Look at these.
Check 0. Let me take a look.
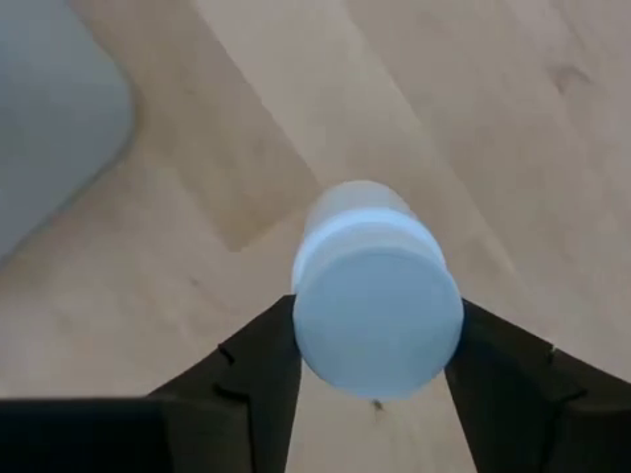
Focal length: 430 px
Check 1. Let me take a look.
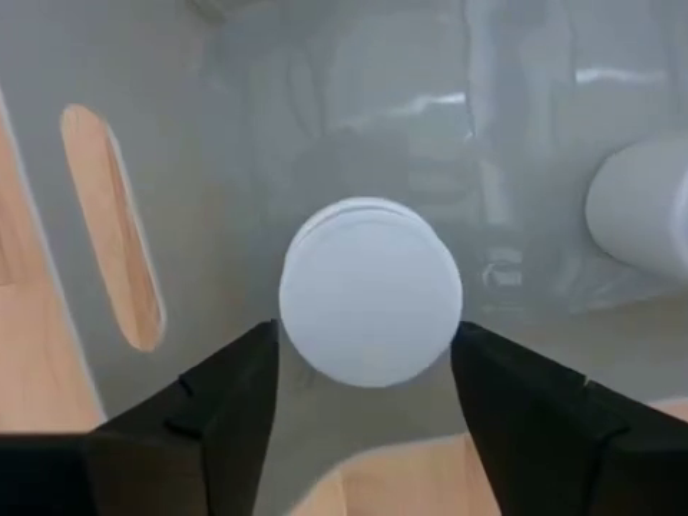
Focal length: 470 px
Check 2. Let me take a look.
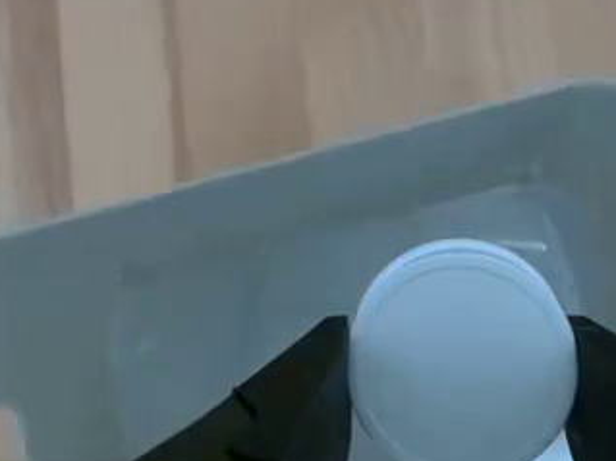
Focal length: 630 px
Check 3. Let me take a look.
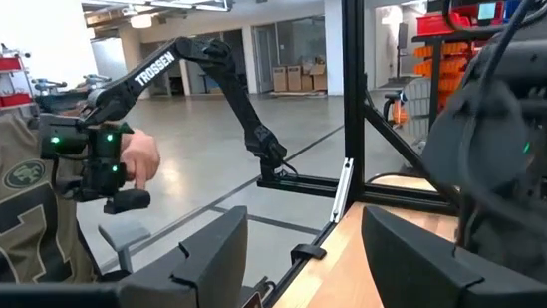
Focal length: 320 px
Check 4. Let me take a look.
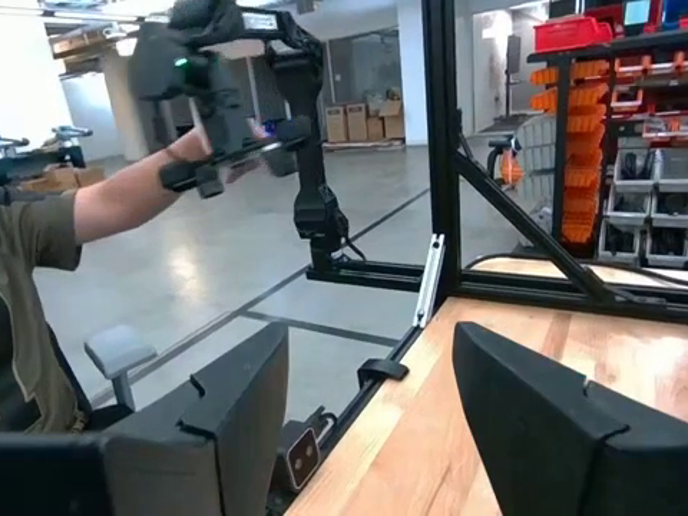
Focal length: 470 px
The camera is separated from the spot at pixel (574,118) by 2526 millimetres.
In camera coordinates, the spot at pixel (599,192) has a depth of 2571 millimetres.
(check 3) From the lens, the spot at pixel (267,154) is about 852 millimetres away.
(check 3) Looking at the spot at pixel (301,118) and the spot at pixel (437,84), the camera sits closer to the spot at pixel (437,84).
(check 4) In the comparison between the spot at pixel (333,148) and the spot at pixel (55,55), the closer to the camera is the spot at pixel (55,55).
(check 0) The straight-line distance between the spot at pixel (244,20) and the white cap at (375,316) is 136 millimetres.
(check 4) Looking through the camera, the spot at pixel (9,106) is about 4742 millimetres away.
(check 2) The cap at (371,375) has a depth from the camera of 94 millimetres.
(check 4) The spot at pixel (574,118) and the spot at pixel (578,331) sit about 2264 millimetres from each other.
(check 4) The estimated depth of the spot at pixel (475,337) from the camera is 95 millimetres.
